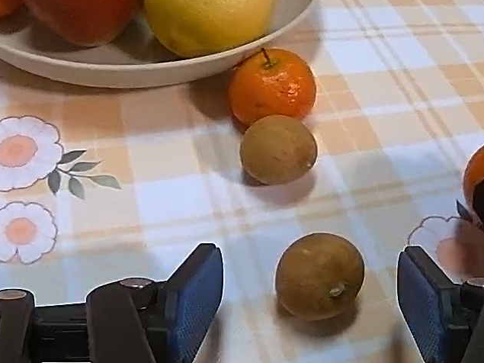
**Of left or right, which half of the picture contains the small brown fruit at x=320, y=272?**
right

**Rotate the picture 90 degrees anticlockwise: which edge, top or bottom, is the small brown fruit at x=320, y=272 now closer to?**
top

